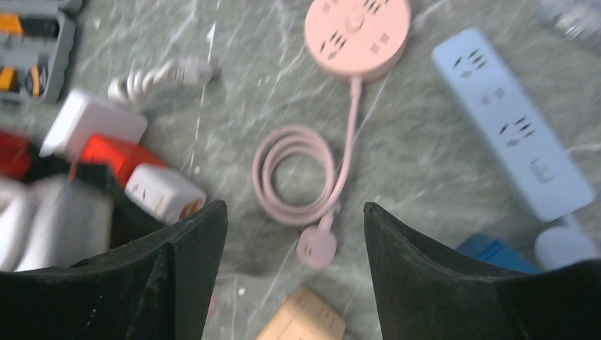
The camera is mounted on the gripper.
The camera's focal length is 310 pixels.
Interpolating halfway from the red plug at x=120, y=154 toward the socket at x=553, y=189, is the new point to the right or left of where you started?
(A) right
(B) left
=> A
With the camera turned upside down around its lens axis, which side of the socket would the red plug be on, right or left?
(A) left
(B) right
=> B
